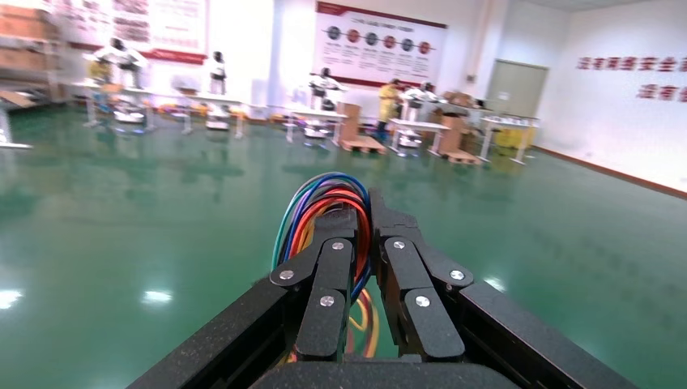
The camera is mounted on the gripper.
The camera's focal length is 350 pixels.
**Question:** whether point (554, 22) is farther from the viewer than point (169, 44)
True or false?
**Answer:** True

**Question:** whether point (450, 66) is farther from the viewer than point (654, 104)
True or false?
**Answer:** True

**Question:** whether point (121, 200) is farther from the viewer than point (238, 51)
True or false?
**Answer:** False

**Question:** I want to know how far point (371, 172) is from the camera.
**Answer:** Roughly 5.28 m.

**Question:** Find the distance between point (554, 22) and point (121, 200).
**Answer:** ~9.07 m

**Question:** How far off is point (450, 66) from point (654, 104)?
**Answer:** That's roughly 3.86 m.

